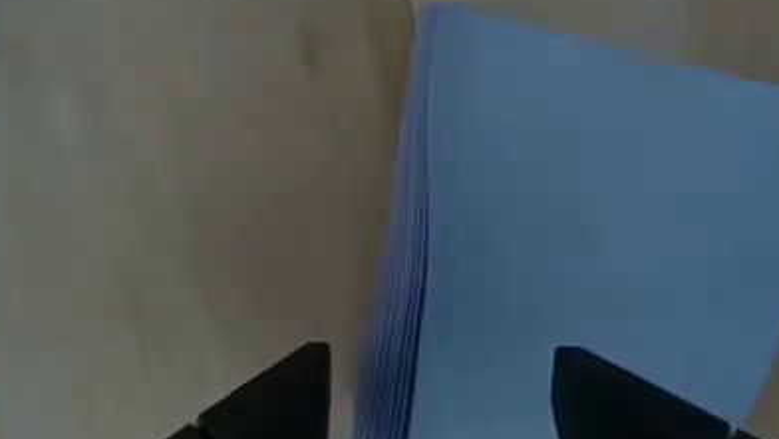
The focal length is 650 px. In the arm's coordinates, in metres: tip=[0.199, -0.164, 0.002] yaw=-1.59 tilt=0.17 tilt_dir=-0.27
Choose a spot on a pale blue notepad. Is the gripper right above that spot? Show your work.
Pale blue notepad: at (621, 185)
Where the gripper would land: (446, 363)
Error right in the picture ≈ 0.029 m
Error up in the picture ≈ 0.033 m
Picture right, in the arm's axes = (cos(yaw), sin(yaw)) = (cos(-1.59), sin(-1.59)) = (-0.019, -1.000)
Picture up, in the arm's axes = (-sin(yaw), cos(yaw)) = (1.000, -0.019)
Move = error right · picture right + error up · picture up = 0.029 · (-0.019, -1.000) + 0.033 · (1.000, -0.019) = (0.032, -0.030) m
Target = tip + move = (0.199, -0.164) + (0.032, -0.030) = (0.231, -0.194) m
Distance to move = √(0.032² + (-0.030)²) = 0.044 m
Lined up (within 0.02 m)? 0.044 ≥ 0.02, so no
